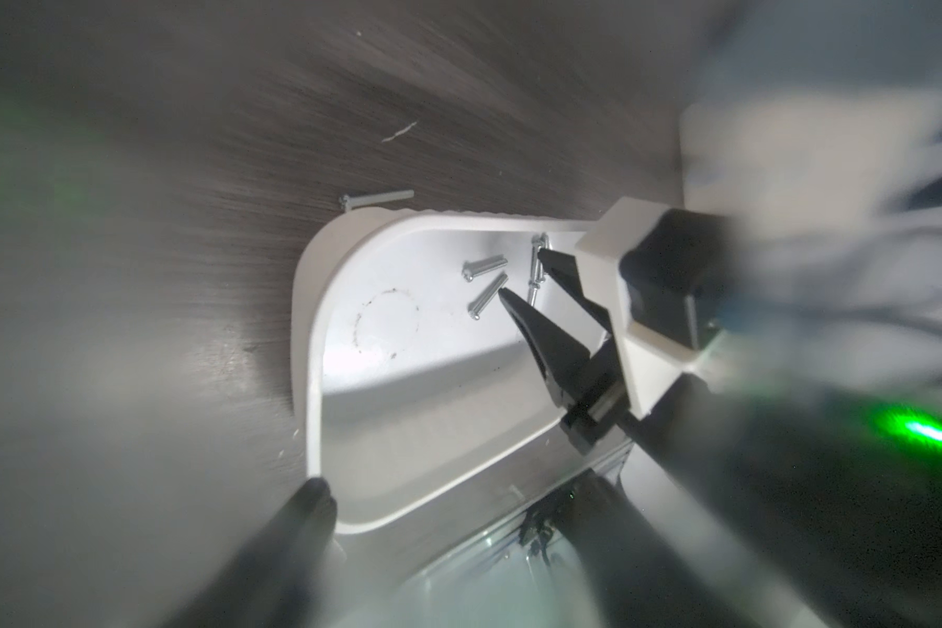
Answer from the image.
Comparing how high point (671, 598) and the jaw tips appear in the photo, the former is lower.
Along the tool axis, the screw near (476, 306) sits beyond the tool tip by 17.9 cm.
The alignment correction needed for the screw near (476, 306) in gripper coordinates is 2.5 cm to the right and 3.4 cm down.
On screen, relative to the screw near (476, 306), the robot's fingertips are lower.
